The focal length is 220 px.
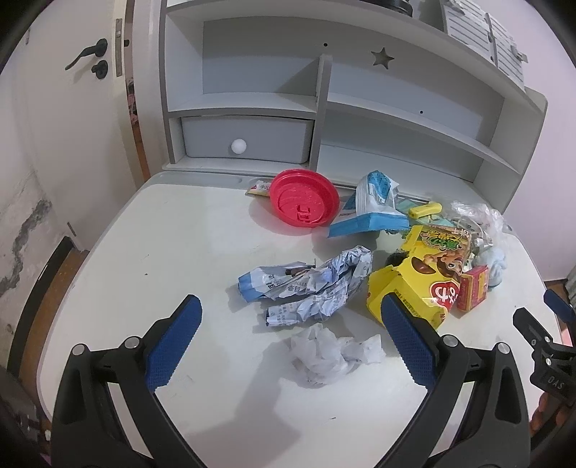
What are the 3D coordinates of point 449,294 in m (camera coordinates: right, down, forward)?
(0.128, 0.046, 0.138)

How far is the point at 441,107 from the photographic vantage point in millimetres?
350

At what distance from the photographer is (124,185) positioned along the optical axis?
1.645 feet

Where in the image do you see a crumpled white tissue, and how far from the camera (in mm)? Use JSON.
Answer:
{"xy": [331, 355], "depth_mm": 132}

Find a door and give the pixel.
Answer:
[72, 90]

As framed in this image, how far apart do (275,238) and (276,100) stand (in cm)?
24.9

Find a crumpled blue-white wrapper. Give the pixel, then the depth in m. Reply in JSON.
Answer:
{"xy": [310, 284], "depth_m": 0.179}

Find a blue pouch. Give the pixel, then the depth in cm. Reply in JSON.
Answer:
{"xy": [374, 205], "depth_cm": 20.9}

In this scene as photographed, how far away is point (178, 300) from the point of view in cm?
18.6

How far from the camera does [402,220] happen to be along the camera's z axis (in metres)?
0.203

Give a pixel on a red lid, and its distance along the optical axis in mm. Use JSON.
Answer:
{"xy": [304, 203], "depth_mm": 282}

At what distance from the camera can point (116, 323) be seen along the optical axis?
15.6 centimetres

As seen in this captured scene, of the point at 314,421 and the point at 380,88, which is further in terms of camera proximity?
the point at 380,88

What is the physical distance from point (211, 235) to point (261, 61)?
1.190 feet

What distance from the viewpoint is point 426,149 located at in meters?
0.431

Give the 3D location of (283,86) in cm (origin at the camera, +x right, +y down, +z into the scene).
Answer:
(-0.9, -30.3, 37.6)

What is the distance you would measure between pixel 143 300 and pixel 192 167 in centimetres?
25.3

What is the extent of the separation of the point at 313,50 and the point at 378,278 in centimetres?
42.6

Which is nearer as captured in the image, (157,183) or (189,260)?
(189,260)

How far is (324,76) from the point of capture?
25.9 cm

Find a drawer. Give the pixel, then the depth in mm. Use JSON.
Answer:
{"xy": [245, 139], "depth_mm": 346}

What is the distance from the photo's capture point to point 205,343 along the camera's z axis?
160 mm

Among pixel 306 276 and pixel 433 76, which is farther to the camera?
pixel 433 76
